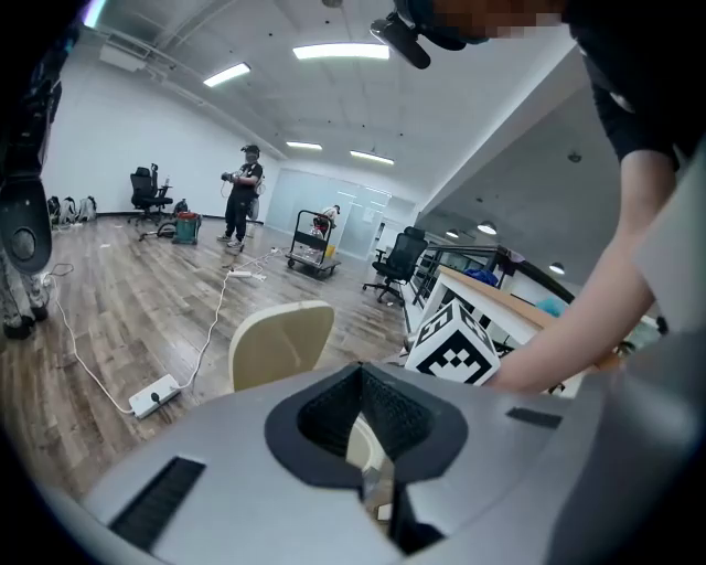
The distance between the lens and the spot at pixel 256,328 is 0.184 metres.
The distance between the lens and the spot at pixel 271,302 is 1.359 metres.
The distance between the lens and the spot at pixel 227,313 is 0.997 metres.
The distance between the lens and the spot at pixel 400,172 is 4.832 metres.
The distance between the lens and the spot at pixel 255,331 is 0.185 metres.
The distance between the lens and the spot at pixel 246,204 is 2.235 metres.
